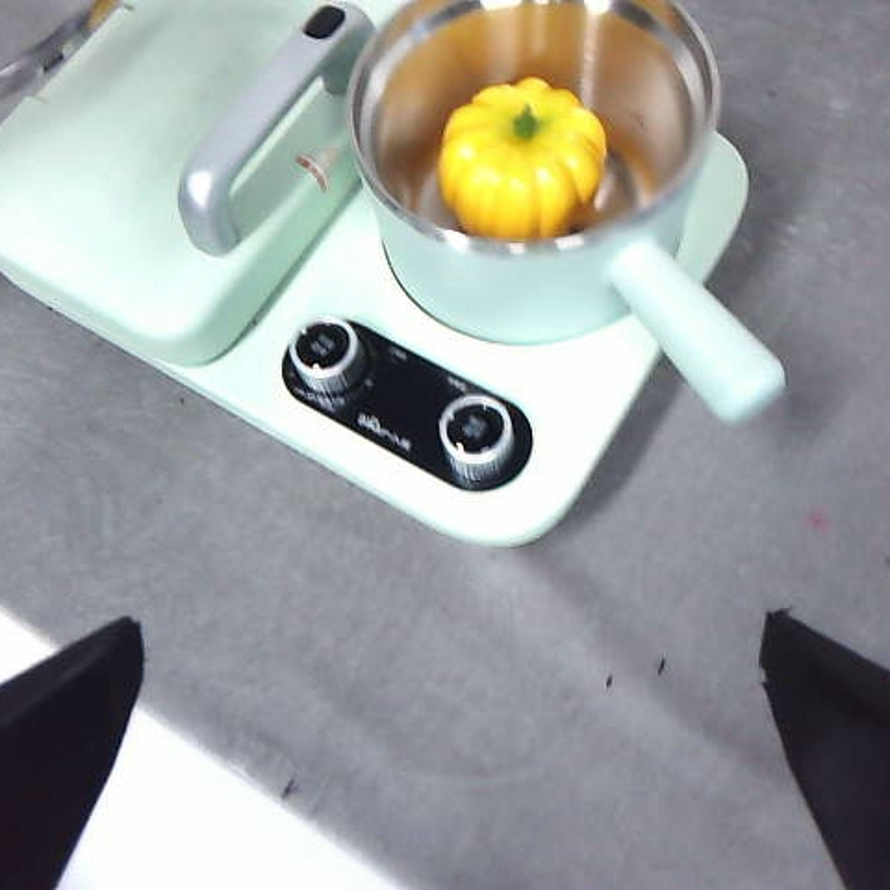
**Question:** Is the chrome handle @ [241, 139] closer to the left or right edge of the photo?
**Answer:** left

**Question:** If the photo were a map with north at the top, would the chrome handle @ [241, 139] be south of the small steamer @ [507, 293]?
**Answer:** no

